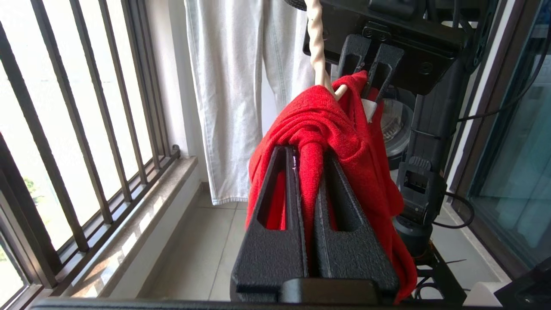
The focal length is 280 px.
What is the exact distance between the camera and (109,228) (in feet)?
3.390

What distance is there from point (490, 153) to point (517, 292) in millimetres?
1531

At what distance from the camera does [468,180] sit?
1614 mm

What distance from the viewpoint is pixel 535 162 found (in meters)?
1.262

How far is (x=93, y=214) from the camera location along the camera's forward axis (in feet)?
3.397

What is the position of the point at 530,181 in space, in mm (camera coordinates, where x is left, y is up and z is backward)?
(-1187, -108, -1300)

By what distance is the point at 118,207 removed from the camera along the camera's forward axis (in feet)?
3.719

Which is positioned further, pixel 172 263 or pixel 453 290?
pixel 172 263

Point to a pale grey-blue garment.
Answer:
(241, 85)

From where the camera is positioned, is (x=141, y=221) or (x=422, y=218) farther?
(x=141, y=221)

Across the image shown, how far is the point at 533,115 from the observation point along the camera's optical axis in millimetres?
1252

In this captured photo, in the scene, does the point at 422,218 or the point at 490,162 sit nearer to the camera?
the point at 422,218

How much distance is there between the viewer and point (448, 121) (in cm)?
47.5

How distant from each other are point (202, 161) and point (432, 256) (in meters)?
1.380

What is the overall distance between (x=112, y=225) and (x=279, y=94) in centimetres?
79.8

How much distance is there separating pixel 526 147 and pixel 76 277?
1.905 meters

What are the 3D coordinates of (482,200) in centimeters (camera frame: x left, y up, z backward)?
(-119.1, -24.3, -160.6)

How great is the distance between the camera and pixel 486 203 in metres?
1.579
